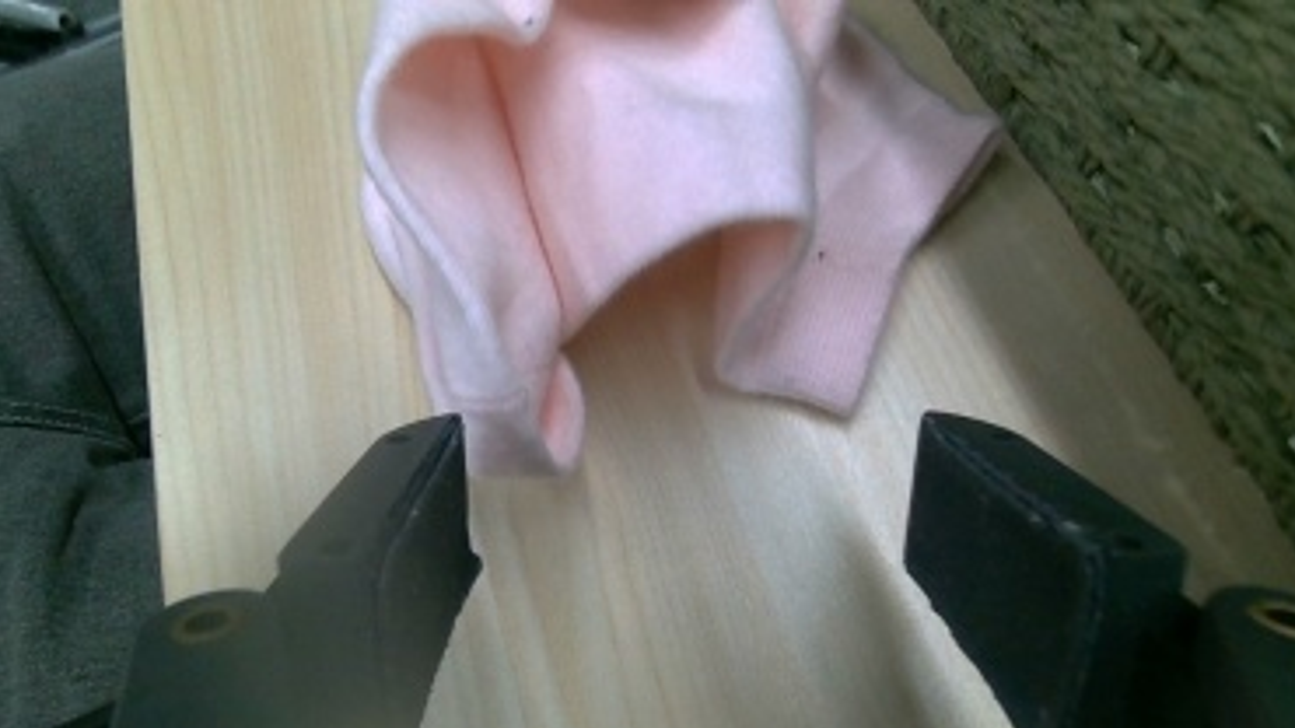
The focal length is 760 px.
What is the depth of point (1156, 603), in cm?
6.5
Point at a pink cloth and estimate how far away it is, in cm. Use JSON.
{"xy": [593, 131], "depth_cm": 12.0}
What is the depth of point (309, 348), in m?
0.159
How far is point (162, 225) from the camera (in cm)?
17.7
